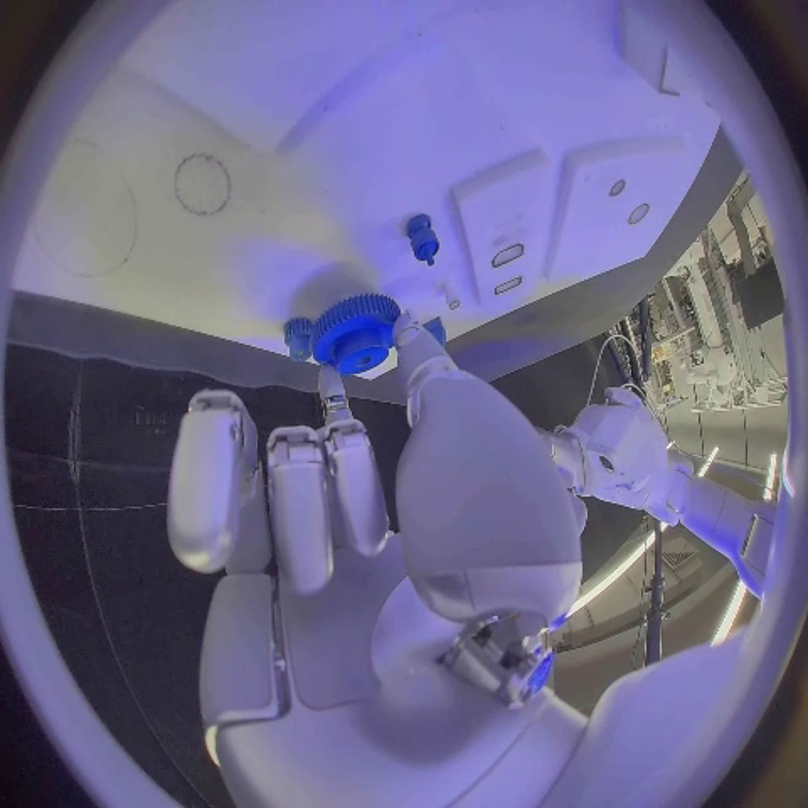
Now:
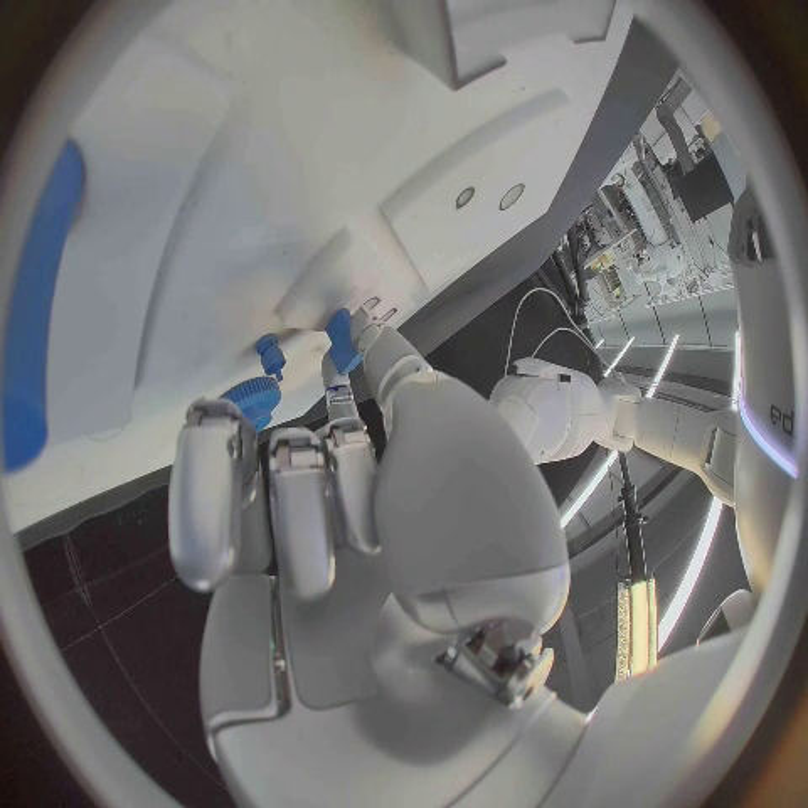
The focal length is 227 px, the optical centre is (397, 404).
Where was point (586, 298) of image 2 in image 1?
[648, 374]
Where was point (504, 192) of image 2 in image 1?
[635, 206]
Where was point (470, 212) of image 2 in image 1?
[612, 209]
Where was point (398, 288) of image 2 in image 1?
[533, 257]
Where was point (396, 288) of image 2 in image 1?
[532, 255]
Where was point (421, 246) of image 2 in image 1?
[574, 216]
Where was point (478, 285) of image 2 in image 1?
[567, 315]
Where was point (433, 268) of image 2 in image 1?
[565, 253]
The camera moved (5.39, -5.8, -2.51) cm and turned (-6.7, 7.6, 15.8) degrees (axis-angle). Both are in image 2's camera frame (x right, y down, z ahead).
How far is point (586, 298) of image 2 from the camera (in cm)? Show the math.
In image 1: (648, 374)
Lens distortion: too large to triangulate
Depth ≈ 49.5 cm
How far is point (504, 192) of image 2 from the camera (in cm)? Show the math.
In image 1: (635, 206)
Lens distortion: too large to triangulate
Depth ≈ 11.1 cm
